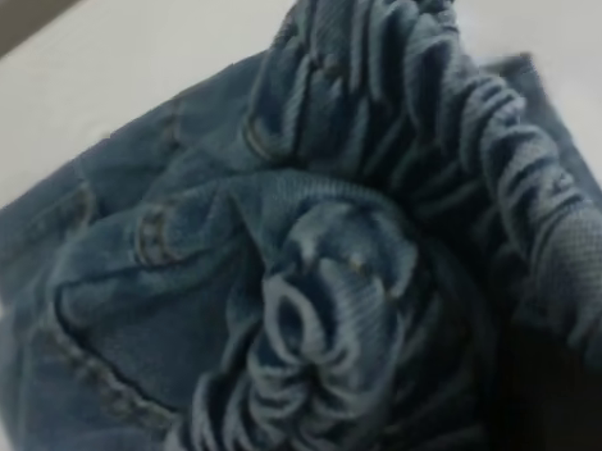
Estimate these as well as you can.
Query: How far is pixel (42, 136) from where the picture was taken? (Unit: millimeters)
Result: roughly 343 millimeters
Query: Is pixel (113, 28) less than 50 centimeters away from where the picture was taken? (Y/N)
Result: Y
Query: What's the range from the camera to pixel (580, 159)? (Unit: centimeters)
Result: roughly 40.6 centimeters
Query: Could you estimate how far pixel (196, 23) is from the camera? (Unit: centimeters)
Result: roughly 37.1 centimeters
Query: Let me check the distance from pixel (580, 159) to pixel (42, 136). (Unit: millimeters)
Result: roughly 263 millimeters
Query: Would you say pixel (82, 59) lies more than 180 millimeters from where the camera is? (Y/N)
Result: Y
